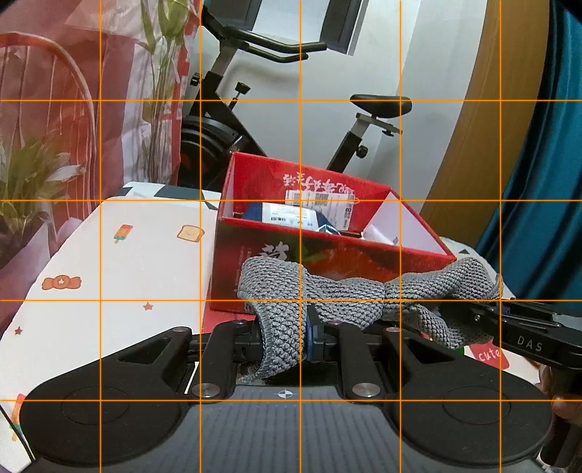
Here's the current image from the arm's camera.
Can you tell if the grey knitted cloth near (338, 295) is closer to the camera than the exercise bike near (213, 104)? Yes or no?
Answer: yes
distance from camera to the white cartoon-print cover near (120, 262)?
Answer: 32.4 centimeters
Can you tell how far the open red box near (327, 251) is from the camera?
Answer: 27.2 centimeters
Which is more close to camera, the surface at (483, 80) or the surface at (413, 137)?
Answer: the surface at (483, 80)
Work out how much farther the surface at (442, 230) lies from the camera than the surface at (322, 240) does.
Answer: 57.8 centimeters
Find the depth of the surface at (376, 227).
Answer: 48.6 centimeters
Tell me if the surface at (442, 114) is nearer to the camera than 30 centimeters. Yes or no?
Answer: no
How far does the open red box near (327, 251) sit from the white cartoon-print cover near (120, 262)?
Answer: 27.5 centimeters
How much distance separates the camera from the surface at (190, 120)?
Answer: 85.6 centimeters
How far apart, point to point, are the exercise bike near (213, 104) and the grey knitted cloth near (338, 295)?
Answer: 92.2 centimeters
